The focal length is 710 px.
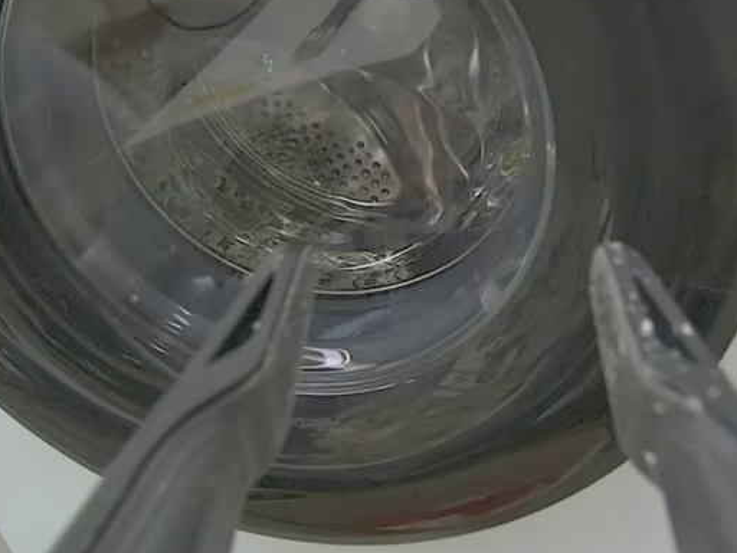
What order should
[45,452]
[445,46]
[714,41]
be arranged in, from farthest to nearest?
[45,452], [445,46], [714,41]

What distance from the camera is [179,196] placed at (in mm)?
455

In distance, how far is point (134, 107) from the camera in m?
0.425

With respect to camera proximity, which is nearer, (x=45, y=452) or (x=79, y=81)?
(x=79, y=81)

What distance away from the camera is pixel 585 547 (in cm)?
48.9

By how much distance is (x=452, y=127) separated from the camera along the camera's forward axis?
38.4cm

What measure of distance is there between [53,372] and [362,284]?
0.655 feet

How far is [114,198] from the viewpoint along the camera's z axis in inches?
17.66

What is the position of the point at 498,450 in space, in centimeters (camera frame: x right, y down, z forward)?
(7.2, 9.6, 39.4)

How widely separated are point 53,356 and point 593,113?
35.5 cm

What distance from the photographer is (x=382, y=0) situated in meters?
0.360

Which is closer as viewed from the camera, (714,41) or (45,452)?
(714,41)

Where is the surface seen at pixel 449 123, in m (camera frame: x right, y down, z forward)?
(0.044, -0.085, 0.383)

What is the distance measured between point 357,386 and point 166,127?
195mm

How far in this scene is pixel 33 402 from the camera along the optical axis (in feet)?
1.571

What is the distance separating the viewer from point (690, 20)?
0.858 ft

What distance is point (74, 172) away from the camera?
433 millimetres

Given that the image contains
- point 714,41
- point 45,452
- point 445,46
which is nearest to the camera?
point 714,41

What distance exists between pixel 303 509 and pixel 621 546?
0.219 meters

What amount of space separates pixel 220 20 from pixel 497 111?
16.0cm

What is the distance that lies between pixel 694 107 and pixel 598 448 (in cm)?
18.8

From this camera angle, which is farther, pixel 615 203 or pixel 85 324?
pixel 85 324

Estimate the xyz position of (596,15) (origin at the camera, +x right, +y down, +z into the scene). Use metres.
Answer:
(0.094, -0.109, 0.279)
